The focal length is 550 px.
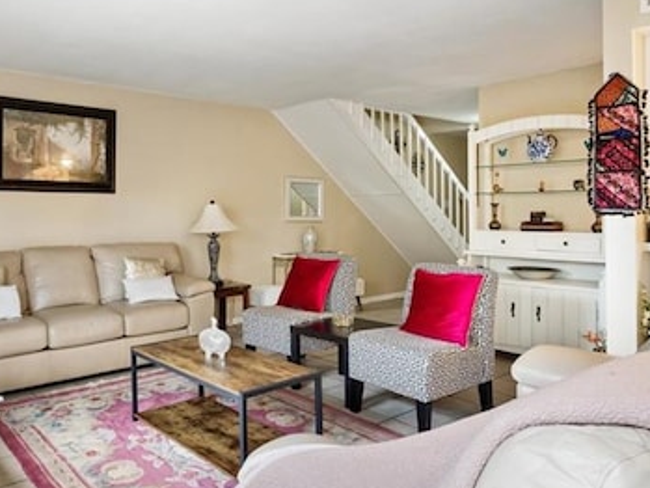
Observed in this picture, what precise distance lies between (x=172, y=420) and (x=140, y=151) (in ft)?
9.58

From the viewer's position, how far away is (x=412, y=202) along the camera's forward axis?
6.43m

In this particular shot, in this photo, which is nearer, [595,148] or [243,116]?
[595,148]

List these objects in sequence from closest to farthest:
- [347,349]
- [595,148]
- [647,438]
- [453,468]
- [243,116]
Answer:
[647,438] < [453,468] < [595,148] < [347,349] < [243,116]

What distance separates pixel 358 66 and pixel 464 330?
93.0 inches

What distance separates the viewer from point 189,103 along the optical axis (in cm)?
556

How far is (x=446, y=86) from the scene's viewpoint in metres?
5.38

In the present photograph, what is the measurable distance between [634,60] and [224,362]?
102 inches

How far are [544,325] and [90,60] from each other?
4.21 m

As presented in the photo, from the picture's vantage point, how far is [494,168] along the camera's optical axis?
17.7ft

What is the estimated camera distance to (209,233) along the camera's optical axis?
5.57 meters

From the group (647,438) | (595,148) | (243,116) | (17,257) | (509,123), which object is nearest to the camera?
(647,438)

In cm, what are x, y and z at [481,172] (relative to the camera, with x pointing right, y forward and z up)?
(145, 536, 70)

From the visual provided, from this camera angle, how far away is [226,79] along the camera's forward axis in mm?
4757

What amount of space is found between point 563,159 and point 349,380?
285 centimetres

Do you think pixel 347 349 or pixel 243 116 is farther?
pixel 243 116

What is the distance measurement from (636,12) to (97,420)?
364cm

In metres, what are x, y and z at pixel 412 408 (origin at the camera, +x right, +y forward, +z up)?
(0.53, 3.63, -1.04)

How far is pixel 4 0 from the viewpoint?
9.22 ft

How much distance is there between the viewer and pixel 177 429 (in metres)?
3.09

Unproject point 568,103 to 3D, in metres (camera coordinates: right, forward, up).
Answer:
(2.07, 4.91, 1.23)

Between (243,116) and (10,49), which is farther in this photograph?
(243,116)

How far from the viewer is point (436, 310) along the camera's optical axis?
11.3ft
